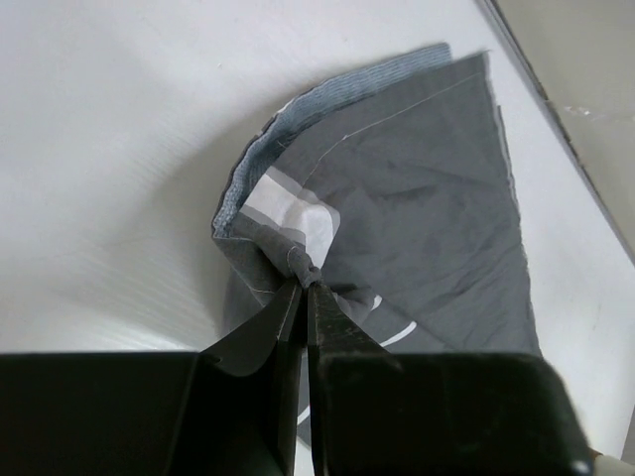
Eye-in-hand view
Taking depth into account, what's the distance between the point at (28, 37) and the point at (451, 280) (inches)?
About 13.7 inches, straight-line.

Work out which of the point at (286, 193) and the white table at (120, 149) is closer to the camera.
Going with the white table at (120, 149).

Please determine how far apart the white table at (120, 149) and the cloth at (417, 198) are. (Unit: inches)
My estimate is 8.9 inches.

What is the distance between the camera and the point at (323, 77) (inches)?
I'd say 11.1 inches.

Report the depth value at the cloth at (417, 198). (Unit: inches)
About 13.0 inches.

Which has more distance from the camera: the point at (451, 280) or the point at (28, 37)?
The point at (451, 280) is further away.

